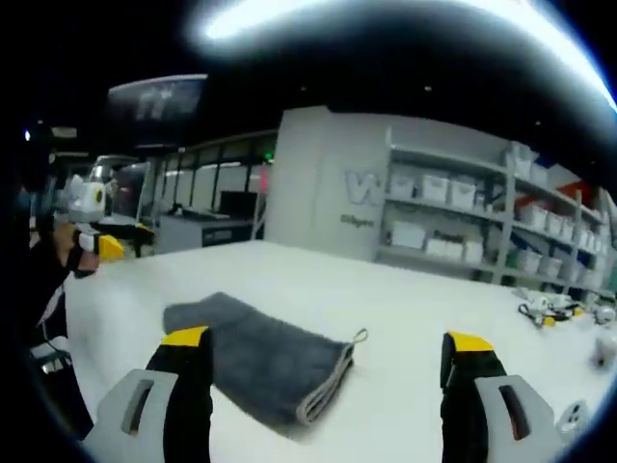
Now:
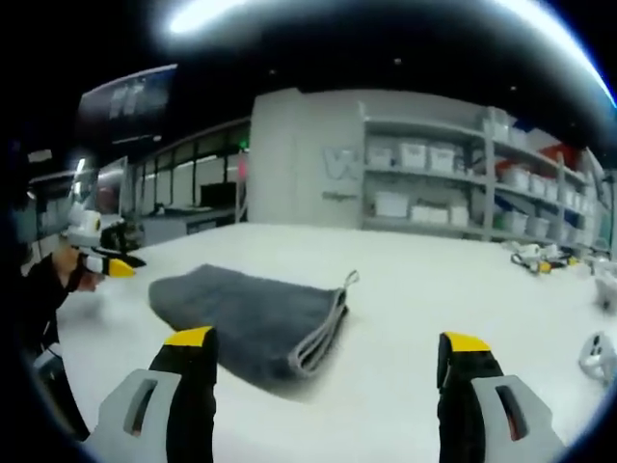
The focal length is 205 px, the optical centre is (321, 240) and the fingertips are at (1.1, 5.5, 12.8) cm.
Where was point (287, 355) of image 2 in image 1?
[296, 409]
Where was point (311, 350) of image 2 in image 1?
[317, 402]
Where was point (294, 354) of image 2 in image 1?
[301, 407]
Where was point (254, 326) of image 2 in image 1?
[265, 372]
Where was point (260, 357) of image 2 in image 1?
[270, 403]
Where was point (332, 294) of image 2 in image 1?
[340, 347]
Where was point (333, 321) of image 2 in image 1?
[338, 375]
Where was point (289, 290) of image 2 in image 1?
[300, 337]
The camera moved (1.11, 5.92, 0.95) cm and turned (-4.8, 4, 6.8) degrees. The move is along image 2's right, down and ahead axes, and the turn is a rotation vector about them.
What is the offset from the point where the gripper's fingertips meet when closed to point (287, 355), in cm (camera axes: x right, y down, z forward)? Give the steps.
In image 1: (296, 409)
Lens distortion: too large to triangulate
Depth by eye ≈ 17.2 cm
Right of the camera ≈ -3.2 cm
Down from the camera ≈ 11.0 cm
From the fingertips = (right, down, depth) - fingertips = (-3.2, 11.0, 17.2) - (1.1, 5.5, 12.8) = (-4.3, 5.5, 4.4) cm
If I closed now, would that point be between the fingertips? no
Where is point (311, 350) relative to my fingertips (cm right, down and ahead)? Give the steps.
In image 1: (317, 402)
Lens distortion: too large to triangulate
Depth by eye ≈ 19.0 cm
Right of the camera ≈ -1.0 cm
Down from the camera ≈ 11.4 cm
From the fingertips = (right, down, depth) - fingertips = (-1.0, 11.4, 19.0) - (1.1, 5.5, 12.8) = (-2.1, 5.9, 6.2) cm
If I closed now, would that point be between the fingertips? no
